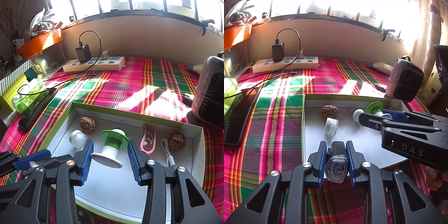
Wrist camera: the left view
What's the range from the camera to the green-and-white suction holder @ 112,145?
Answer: 0.103 meters
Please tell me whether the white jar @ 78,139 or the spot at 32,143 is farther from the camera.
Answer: the spot at 32,143
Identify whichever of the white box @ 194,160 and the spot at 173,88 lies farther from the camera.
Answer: the spot at 173,88
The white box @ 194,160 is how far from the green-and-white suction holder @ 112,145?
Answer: 0.134 meters
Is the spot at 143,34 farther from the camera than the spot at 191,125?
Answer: yep
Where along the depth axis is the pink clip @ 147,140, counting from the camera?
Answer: 0.145 meters
